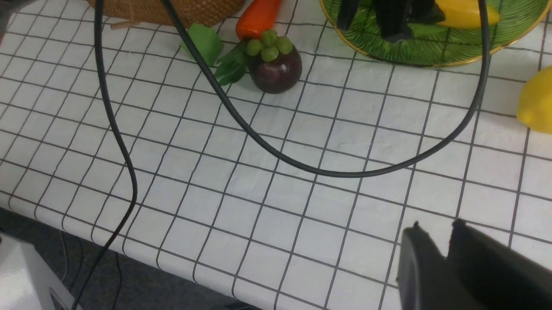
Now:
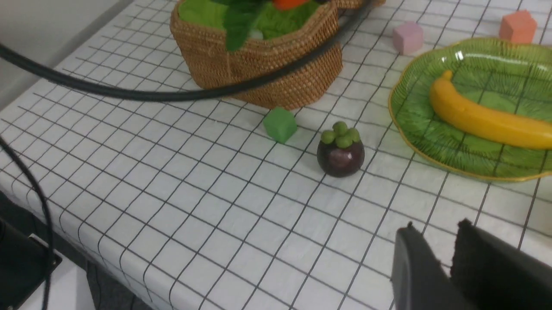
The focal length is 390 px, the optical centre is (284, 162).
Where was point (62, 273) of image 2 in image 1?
[5, 255]
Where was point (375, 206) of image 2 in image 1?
[321, 118]
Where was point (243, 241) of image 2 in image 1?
[188, 183]
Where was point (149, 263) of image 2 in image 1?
[93, 225]
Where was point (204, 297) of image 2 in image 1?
[159, 249]
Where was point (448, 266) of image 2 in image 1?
[403, 167]
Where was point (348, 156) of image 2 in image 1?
[282, 68]
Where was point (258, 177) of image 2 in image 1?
[191, 110]
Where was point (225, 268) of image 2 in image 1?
[175, 215]
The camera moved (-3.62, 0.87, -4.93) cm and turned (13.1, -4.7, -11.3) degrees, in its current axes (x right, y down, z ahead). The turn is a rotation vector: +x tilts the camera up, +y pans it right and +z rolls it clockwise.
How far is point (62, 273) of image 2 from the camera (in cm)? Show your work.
Match in image 1: (5, 255)
Lens distortion: small
With the camera's turn undone = (5, 255) rotated by (-13.1, 4.7, 11.3) degrees = (13, 291)
Parallax in x = 13 − 62 = -49 px
Pixels from centre = 13 − 284 = -271 px
Depth = (focal length × move right − pixels from centre × move ahead) / parallax = (390 × (-3.62) − (-271) × (-4.93)) / (-49) = (-1411.8 − 1336.03) / (-49) = -2747.83 / (-49) = 56.1 cm
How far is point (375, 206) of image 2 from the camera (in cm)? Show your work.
Match in image 1: (321, 118)
Lens distortion: small
With the camera's turn undone = (321, 118) rotated by (-13.1, 4.7, 11.3) degrees = (353, 218)
Parallax in x = 353 − 375 = -22 px
Pixels from centre = 353 − 284 = 69 px
Depth = (focal length × move right − pixels from centre × move ahead) / parallax = (390 × (-3.62) − 69 × (-4.93)) / (-22) = (-1411.8 − (-340.17)) / (-22) = -1071.63 / (-22) = 48.7 cm
